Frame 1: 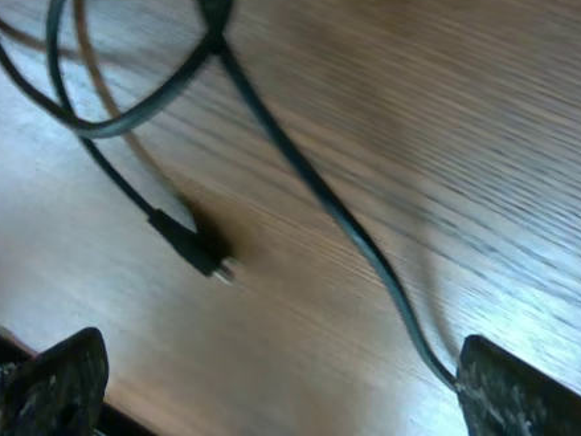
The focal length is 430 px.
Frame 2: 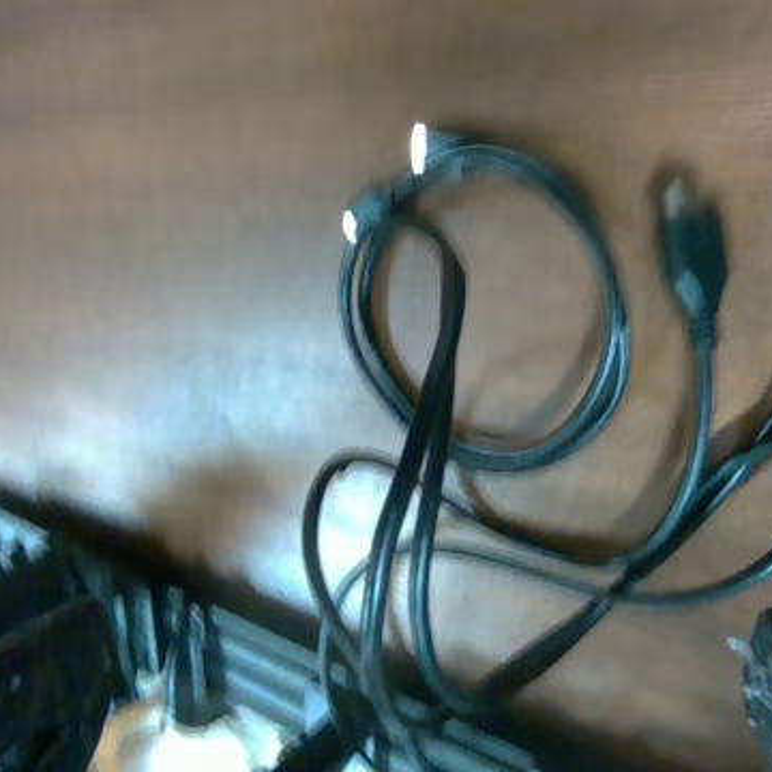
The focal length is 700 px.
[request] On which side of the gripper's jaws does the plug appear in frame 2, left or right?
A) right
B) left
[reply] A
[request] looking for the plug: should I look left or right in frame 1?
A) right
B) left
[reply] B
